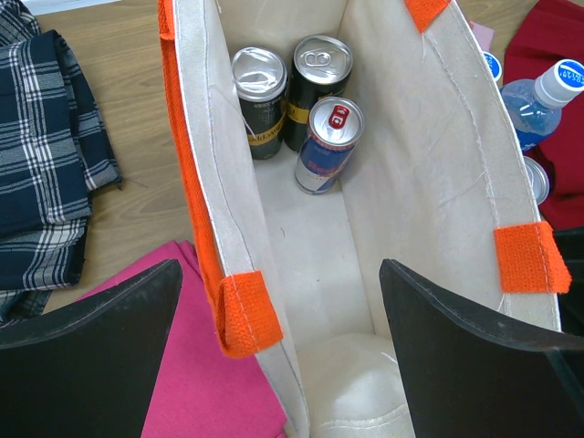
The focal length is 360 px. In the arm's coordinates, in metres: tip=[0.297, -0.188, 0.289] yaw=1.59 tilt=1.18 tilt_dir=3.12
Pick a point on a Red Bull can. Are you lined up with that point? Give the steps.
Red Bull can: pixel (335, 120)
Going straight down, the gripper lands at: (271, 289)
Offset right in the picture ≈ 0.058 m
Offset up in the picture ≈ 0.160 m
Picture right, in the arm's axes = (cos(yaw), sin(yaw)) = (cos(1.59), sin(1.59)) = (-0.019, 1.000)
Picture up, in the arm's axes = (-sin(yaw), cos(yaw)) = (-1.000, -0.019)
Move = offset right × picture right + offset up × picture up = 0.058 × (-0.019, 1.000) + 0.160 × (-1.000, -0.019) = (-0.161, 0.055) m
Target = tip + move = (0.297, -0.188) + (-0.161, 0.055) = (0.136, -0.133) m
Distance to move = √((-0.161)² + 0.055²) = 0.170 m
Lined up (within 0.02 m)? 0.170 ≥ 0.02, so no
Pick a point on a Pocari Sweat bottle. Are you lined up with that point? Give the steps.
Pocari Sweat bottle: pixel (534, 102)
Going straight down, the gripper lands at: (271, 289)
Offset right in the picture ≈ 0.219 m
Offset up in the picture ≈ 0.159 m
Picture right, in the arm's axes = (cos(yaw), sin(yaw)) = (cos(1.59), sin(1.59)) = (-0.019, 1.000)
Picture up, in the arm's axes = (-sin(yaw), cos(yaw)) = (-1.000, -0.019)
Move = offset right × picture right + offset up × picture up = 0.219 × (-0.019, 1.000) + 0.159 × (-1.000, -0.019) = (-0.163, 0.216) m
Target = tip + move = (0.297, -0.188) + (-0.163, 0.216) = (0.134, 0.028) m
Distance to move = √((-0.163)² + 0.216²) = 0.271 m
Lined up (within 0.02 m)? 0.271 ≥ 0.02, so no
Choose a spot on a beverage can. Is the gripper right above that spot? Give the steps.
Beverage can: pixel (260, 75)
Going straight down, the gripper lands at: (271, 289)
Offset right in the picture ≈ -0.011 m
Offset up in the picture ≈ 0.191 m
Picture right, in the arm's axes = (cos(yaw), sin(yaw)) = (cos(1.59), sin(1.59)) = (-0.019, 1.000)
Picture up, in the arm's axes = (-sin(yaw), cos(yaw)) = (-1.000, -0.019)
Move = offset right × picture right + offset up × picture up = -0.011 × (-0.019, 1.000) + 0.191 × (-1.000, -0.019) = (-0.191, -0.015) m
Target = tip + move = (0.297, -0.188) + (-0.191, -0.015) = (0.106, -0.203) m
Distance to move = √((-0.191)² + (-0.015)²) = 0.192 m
Lined up (within 0.02 m)? 0.192 ≥ 0.02, so no
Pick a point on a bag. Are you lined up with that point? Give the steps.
Bag: pixel (434, 182)
Going straight down, the gripper lands at: (271, 289)
Offset right in the picture ≈ 0.124 m
Offset up in the picture ≈ 0.084 m
Picture right, in the arm's axes = (cos(yaw), sin(yaw)) = (cos(1.59), sin(1.59)) = (-0.019, 1.000)
Picture up, in the arm's axes = (-sin(yaw), cos(yaw)) = (-1.000, -0.019)
Move = offset right × picture right + offset up × picture up = 0.124 × (-0.019, 1.000) + 0.084 × (-1.000, -0.019) = (-0.086, 0.122) m
Target = tip + move = (0.297, -0.188) + (-0.086, 0.122) = (0.211, -0.066) m
Distance to move = √((-0.086)² + 0.122²) = 0.149 m
Lined up (within 0.02 m)? 0.149 ≥ 0.02, so no
